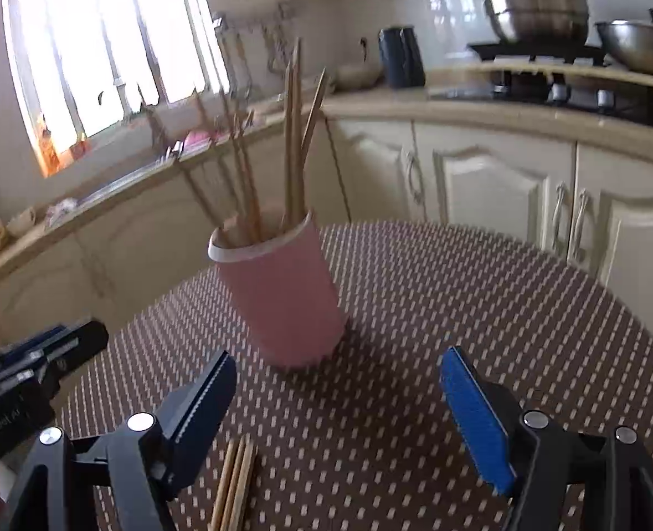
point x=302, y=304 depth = 249 millimetres
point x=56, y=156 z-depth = 1108 millimetres
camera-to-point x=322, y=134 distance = 1089 millimetres
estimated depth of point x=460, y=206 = 763 millimetres
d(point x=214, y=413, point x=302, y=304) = 160 millimetres
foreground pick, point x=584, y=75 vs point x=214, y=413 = Point x=214, y=413
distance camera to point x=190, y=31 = 1264 millimetres
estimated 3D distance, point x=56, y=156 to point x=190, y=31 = 846 millimetres
